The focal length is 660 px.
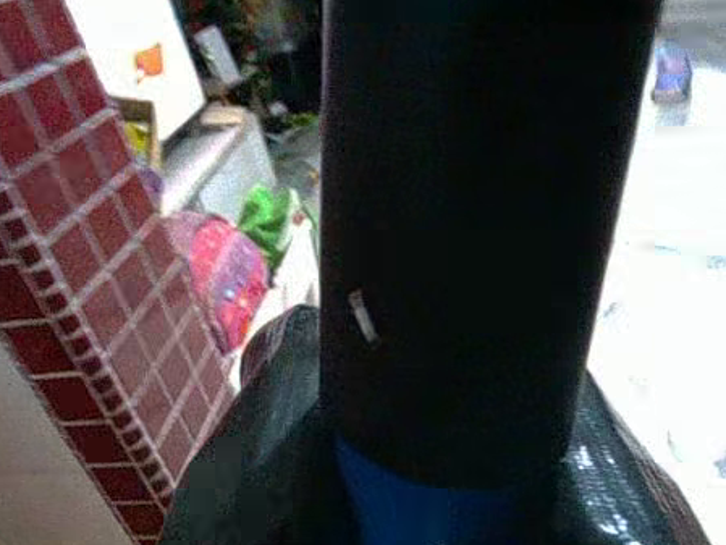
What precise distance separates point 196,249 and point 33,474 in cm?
36.7

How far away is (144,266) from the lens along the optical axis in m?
0.588

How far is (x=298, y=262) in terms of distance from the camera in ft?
3.593

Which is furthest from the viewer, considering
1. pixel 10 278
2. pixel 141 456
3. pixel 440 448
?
pixel 141 456

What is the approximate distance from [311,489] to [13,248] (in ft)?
1.507

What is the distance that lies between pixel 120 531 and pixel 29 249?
32.1 centimetres

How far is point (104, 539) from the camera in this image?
64.4 centimetres

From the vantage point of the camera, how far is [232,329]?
34.71 inches

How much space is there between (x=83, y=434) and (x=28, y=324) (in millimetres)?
117

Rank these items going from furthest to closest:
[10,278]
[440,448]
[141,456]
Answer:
1. [141,456]
2. [10,278]
3. [440,448]

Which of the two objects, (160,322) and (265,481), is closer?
(265,481)

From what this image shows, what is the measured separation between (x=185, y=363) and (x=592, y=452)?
1.994 ft

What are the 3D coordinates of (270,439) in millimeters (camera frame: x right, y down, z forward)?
(-9, 16, 61)

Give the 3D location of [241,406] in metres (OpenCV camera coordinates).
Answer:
(-0.013, 0.014, 0.067)

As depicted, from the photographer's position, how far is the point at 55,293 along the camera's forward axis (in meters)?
0.472

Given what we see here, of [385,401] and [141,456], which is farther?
[141,456]

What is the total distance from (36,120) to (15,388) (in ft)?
0.741

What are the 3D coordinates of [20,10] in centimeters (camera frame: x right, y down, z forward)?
(-24.7, -18.8, 47.2)

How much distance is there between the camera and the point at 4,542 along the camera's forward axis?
70.3 cm

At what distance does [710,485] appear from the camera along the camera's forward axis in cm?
98.7

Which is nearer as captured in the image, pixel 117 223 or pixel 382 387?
pixel 382 387

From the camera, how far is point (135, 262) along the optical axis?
0.574m

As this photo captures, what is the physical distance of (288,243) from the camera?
106.6 cm
